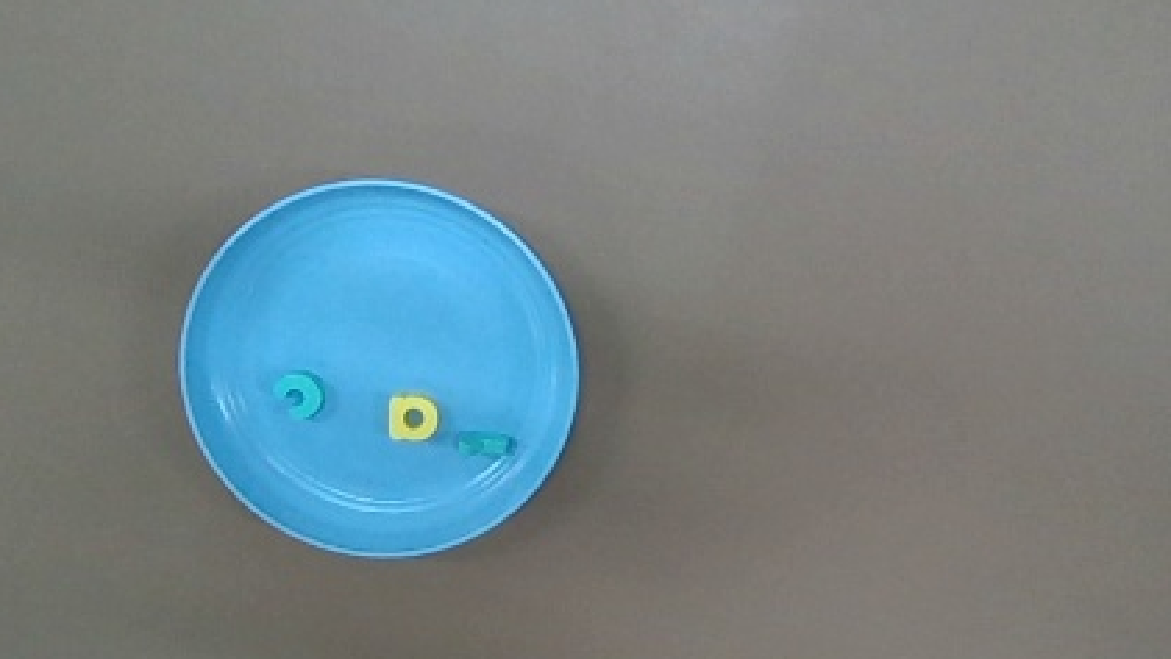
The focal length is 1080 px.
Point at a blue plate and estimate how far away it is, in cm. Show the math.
Location: (368, 293)
Endpoints: (182, 368), (577, 368)
Apparent size = 577 - 182 = 395 px
Physical size ≈ 19.8 cm
Distance from the camera = focal length × physical size / apparent size = 1080 × 19.8 / 395 = 54.1 cm
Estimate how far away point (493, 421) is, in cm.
57.4
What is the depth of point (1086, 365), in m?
0.60
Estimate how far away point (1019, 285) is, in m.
0.59
